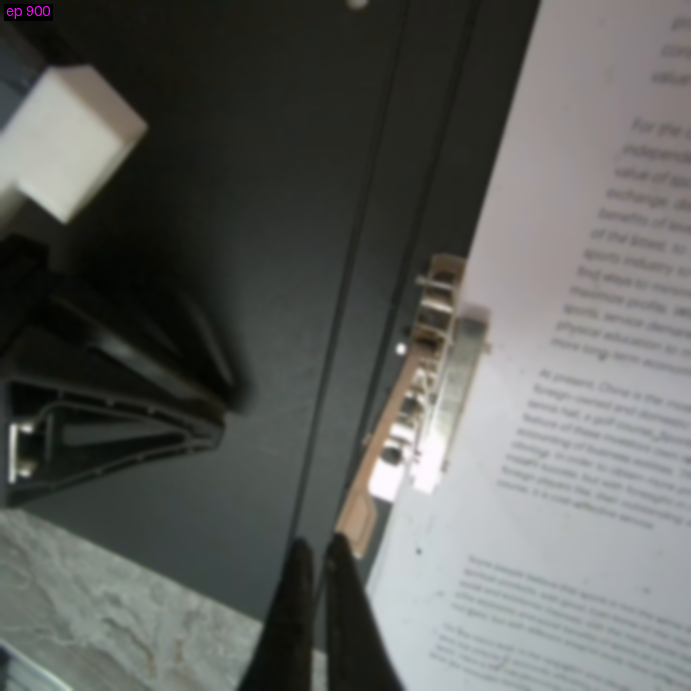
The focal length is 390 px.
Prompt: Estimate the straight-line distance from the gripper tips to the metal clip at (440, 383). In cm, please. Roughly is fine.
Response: 8

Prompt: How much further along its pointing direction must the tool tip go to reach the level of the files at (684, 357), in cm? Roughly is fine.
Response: 4

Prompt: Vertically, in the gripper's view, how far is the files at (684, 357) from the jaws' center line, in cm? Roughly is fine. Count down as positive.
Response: -3

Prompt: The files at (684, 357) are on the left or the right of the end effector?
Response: right

